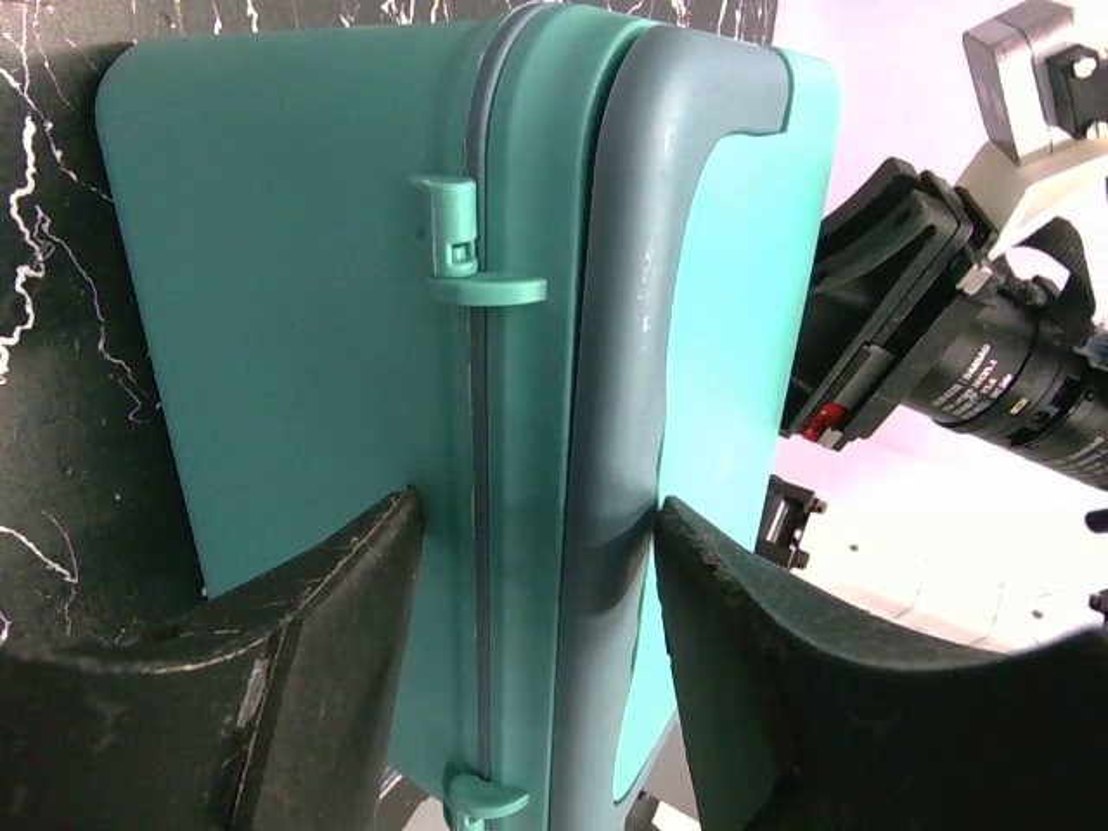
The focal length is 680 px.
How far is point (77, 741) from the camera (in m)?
0.047
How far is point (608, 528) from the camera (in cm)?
12.6
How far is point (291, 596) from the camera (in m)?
0.087
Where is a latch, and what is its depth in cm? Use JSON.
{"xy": [475, 800], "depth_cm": 16.1}
